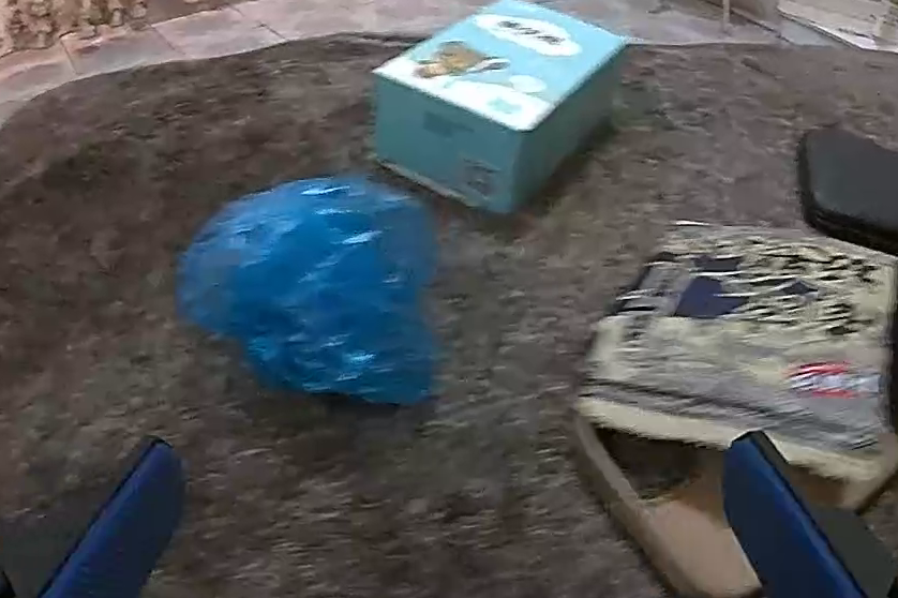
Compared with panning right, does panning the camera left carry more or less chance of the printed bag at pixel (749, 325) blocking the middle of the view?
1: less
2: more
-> 1
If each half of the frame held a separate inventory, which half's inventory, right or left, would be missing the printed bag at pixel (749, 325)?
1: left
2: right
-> 1
